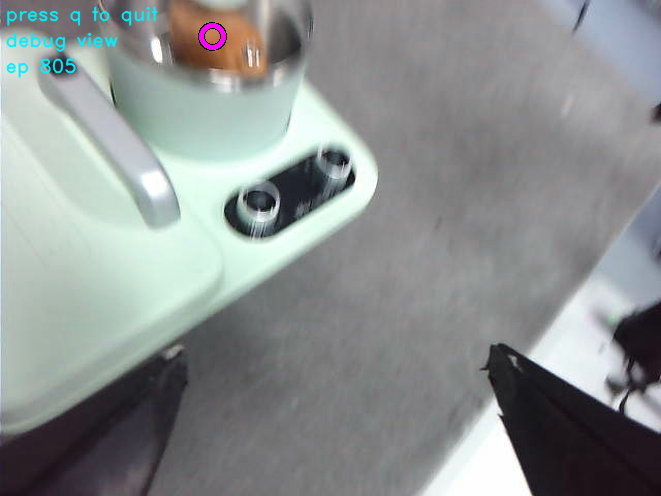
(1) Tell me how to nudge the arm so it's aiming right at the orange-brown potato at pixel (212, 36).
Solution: left 94 millimeters, up 96 millimeters
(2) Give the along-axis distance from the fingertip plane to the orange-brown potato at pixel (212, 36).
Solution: about 275 millimeters
